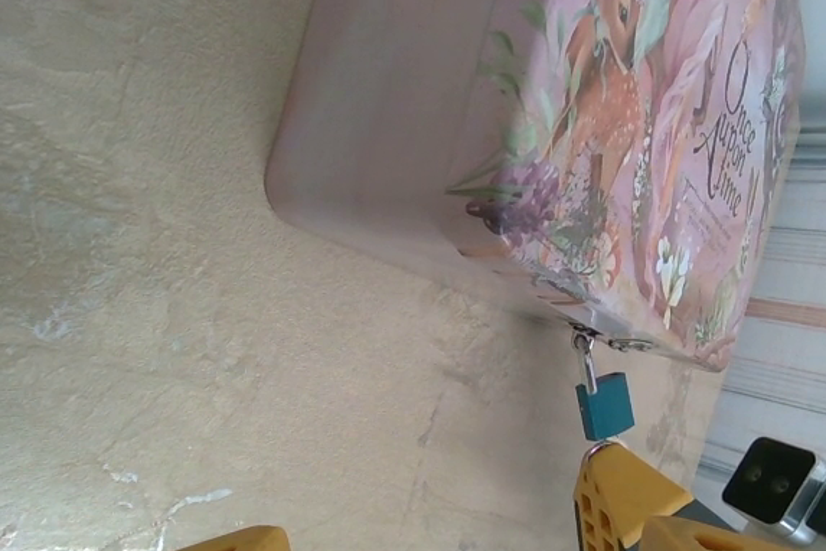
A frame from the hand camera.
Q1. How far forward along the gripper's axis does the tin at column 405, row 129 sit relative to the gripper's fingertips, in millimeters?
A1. 73

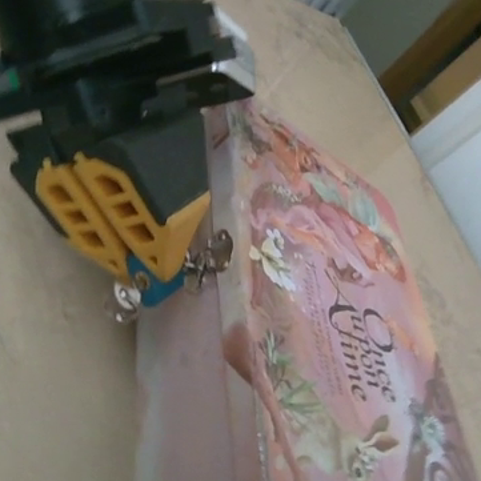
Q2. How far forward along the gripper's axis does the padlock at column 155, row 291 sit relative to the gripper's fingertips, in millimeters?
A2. 123

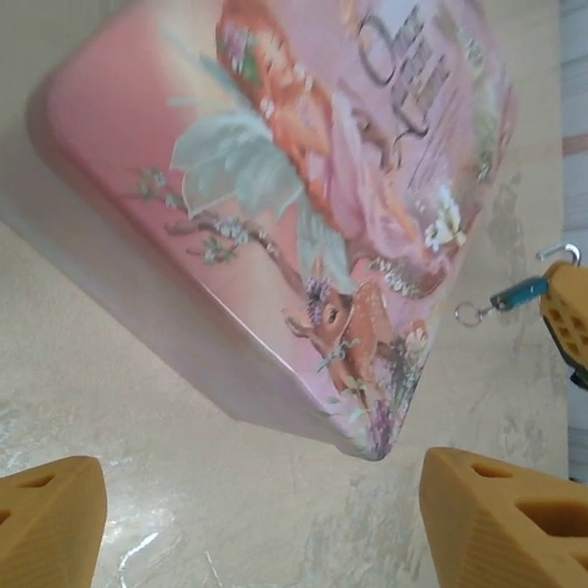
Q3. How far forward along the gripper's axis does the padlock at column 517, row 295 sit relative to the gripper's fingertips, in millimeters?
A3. 180

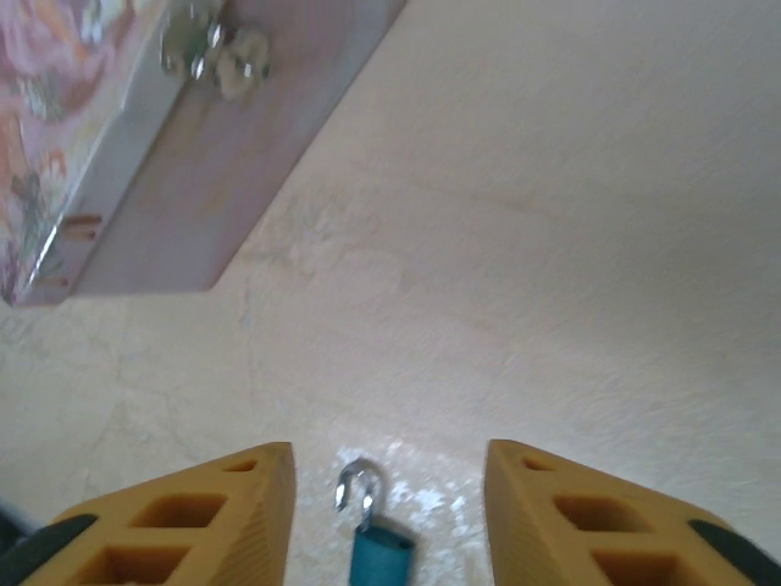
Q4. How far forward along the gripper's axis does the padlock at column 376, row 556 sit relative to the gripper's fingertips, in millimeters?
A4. 52

